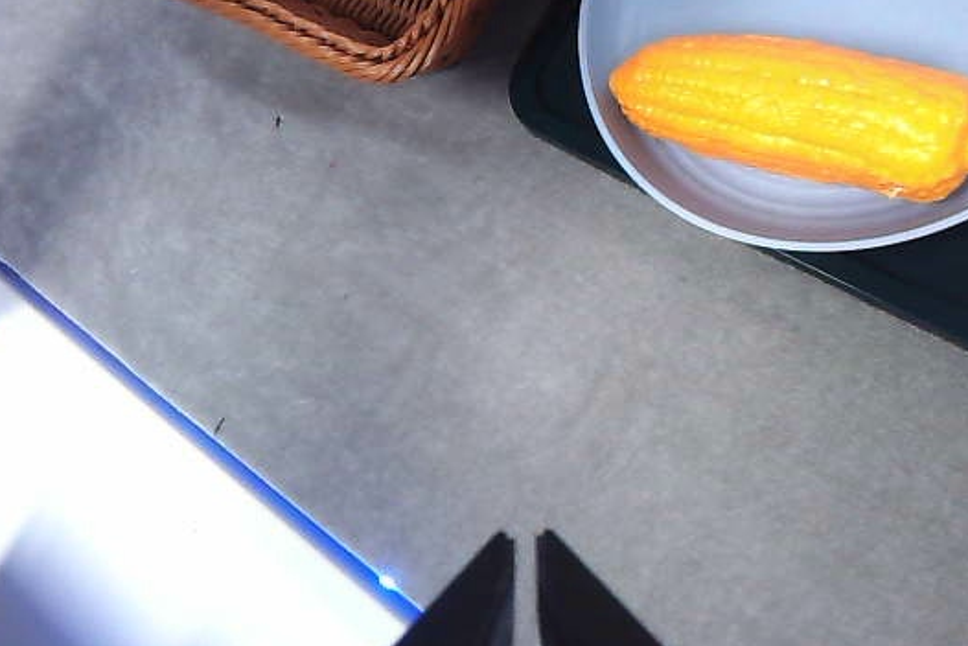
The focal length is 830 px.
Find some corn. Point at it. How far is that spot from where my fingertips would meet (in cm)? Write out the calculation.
Where the fingertips would meet: at (527, 555), depth ≈ 12.3 cm
Corn: at (806, 109), depth ≈ 28.4 cm
Ahead = object depth - fingertip depth = 28.4 - 12.3 = 16.1 cm
Right of the fingertips ≈ 9.7 cm
Down from the fingertips ≈ -11.4 cm
Straight-line distance = sqrt(ahead^2 + right^2 + down^2) = sqrt(16.1^2 + 9.7^2 + (-11.4)^2) = 22.0 cm
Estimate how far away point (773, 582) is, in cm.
30.2
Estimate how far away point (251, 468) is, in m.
0.396
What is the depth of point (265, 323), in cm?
41.0
